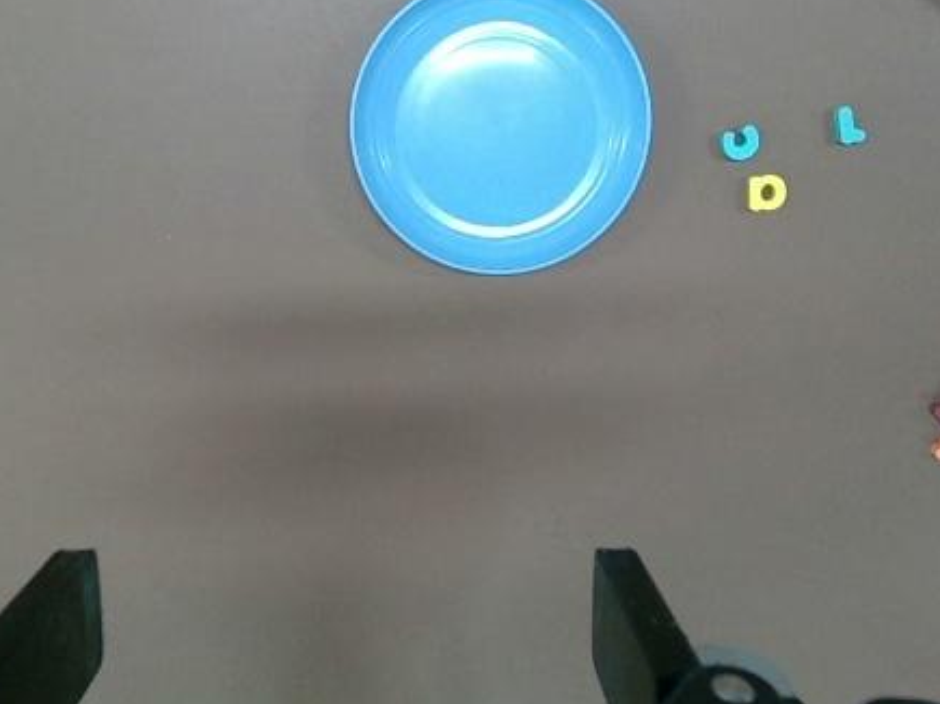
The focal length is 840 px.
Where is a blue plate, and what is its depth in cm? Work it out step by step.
Position in the image: (504, 91)
Opposite edges: (393, 229), (607, 15)
Size in the image = sqrt((607 - 393)^2 + (229 - 15)^2) = 303 px
Physical size ≈ 19.6 cm
Distance = focal length * physical size / size in the image = 840 * 19.6 / 303 = 54.3 cm
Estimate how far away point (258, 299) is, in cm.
59.1
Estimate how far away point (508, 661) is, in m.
0.636
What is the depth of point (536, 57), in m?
0.559
